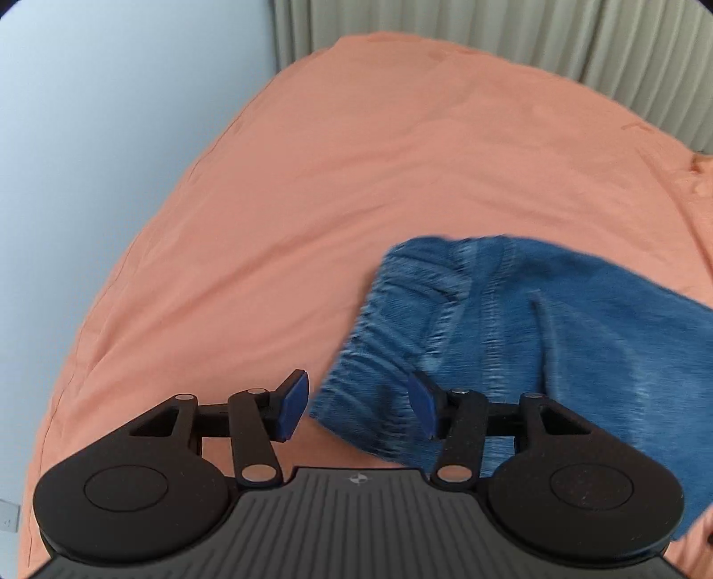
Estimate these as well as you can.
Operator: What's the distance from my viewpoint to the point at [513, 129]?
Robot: It's roughly 43.6cm from the lens.
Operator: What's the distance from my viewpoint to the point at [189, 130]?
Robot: It's roughly 84.4cm from the lens.
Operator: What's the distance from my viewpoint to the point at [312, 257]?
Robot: It's roughly 27.8cm from the lens.
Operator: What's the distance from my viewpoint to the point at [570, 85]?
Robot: It's roughly 60.8cm from the lens.
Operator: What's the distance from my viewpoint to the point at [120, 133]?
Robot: It's roughly 59.5cm from the lens.
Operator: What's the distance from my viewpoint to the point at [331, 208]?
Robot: It's roughly 30.8cm from the lens.
